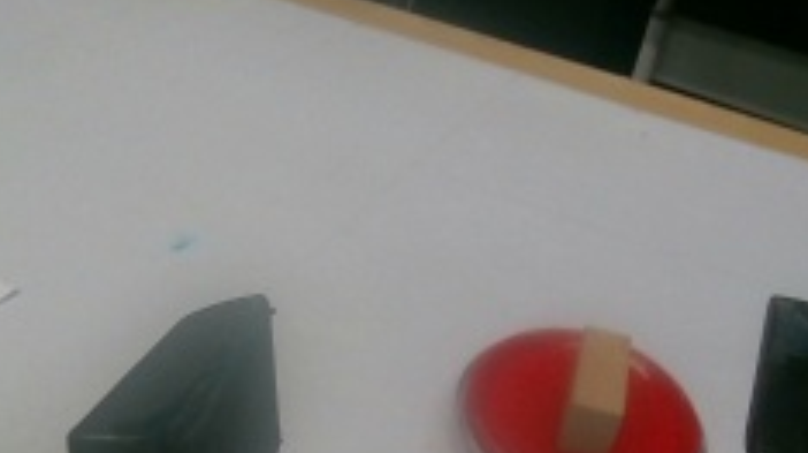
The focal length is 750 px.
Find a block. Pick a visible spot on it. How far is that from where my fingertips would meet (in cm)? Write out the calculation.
Where the fingertips would meet: at (514, 368), depth ≈ 11.2 cm
Block: at (595, 392), depth ≈ 21.2 cm
Forward = object depth − fingertip depth = 21.2 − 11.2 = 10.0 cm
Right of the fingertips ≈ 3.1 cm
Down from the fingertips ≈ 1.3 cm
Straight-line distance = √(forward² + right² + down²) = √(10.0² + 3.1² + 1.3²) = 10.5 cm
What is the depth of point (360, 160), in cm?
37.2
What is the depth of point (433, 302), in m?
0.295
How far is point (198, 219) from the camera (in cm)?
31.5
